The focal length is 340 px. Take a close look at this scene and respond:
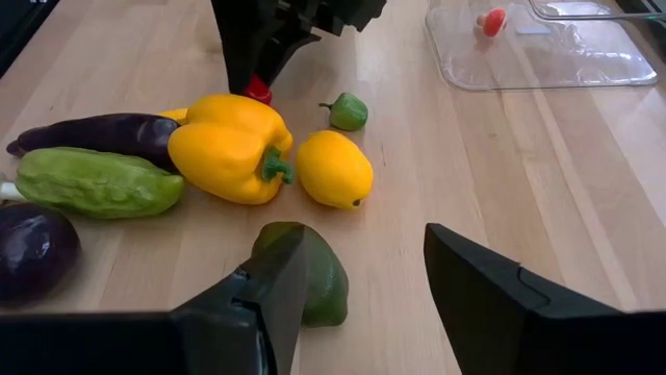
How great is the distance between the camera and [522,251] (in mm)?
252

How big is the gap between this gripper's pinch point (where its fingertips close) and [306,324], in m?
0.12

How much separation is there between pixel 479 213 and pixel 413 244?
0.06 metres

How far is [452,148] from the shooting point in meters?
0.30

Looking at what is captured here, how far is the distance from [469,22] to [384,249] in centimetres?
31.5

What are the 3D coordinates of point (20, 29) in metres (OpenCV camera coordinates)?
(-0.362, -0.186, 0.390)

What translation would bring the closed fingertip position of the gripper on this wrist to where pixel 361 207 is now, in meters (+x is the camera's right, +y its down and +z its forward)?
(0.014, -0.004, 0.163)

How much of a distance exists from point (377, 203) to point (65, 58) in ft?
1.24

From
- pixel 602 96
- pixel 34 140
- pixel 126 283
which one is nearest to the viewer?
pixel 126 283

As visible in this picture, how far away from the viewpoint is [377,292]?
0.778 ft

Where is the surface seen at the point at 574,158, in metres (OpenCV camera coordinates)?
(0.218, -0.027, 0.297)

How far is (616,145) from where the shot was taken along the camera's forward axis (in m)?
0.30

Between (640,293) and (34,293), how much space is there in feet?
1.31

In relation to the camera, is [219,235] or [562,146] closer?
[219,235]

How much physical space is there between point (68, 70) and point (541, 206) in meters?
0.48

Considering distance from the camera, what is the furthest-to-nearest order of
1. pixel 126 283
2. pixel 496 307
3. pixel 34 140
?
1. pixel 34 140
2. pixel 126 283
3. pixel 496 307

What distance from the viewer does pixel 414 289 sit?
0.781 ft

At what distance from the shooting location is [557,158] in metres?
0.30

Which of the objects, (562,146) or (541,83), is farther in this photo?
(541,83)

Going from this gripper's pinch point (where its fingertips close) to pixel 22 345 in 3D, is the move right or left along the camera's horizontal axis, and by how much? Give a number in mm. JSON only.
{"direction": "left", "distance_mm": 44}

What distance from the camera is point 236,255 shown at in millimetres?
251

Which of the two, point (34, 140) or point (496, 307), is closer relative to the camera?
point (496, 307)

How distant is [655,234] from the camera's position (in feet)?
0.85

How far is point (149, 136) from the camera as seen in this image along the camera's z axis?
0.26 m

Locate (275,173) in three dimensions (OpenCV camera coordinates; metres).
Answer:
(-0.040, -0.011, 0.247)

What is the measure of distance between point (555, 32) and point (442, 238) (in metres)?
0.43

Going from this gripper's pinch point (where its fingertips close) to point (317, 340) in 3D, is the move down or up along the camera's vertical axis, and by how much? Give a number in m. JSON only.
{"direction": "down", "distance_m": 0.080}
